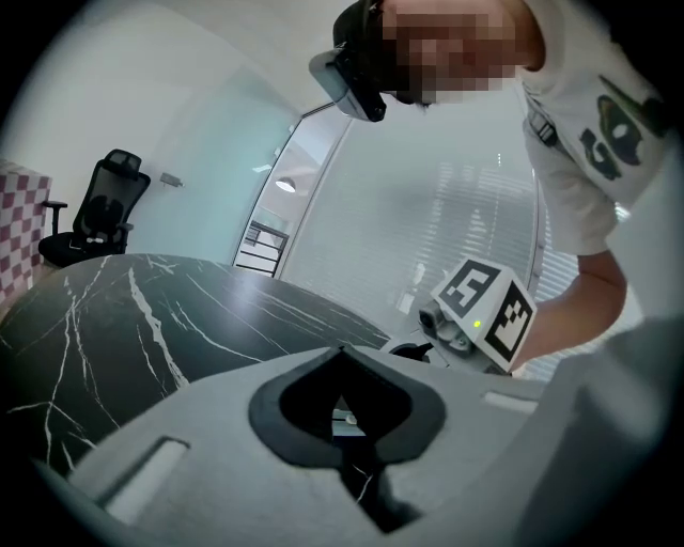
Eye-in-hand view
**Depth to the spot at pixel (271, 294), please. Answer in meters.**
0.462 meters

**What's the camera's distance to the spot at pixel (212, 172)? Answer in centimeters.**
106.5 centimeters

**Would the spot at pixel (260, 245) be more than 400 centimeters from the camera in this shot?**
nope

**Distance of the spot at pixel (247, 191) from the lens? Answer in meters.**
1.386 meters

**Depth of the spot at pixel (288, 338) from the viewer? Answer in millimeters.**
284 millimeters

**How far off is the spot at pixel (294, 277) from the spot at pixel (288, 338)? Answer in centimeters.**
63.9 centimeters

